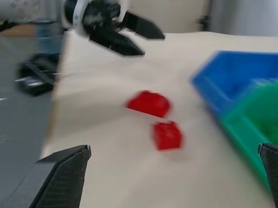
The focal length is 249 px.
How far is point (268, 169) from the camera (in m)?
0.096
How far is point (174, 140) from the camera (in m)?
0.288
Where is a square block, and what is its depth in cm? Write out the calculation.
Position in the image: (167, 135)
Endpoints: (152, 137), (181, 134)
Span in the image = sqrt((181 - 152)^2 + (137 - 134)^2) = 29 px
Actual span ≈ 3.6 cm
Distance = focal length * actual span / span in the image = 249 * 3.6 / 29 = 30.9 cm
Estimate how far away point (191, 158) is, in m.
0.279
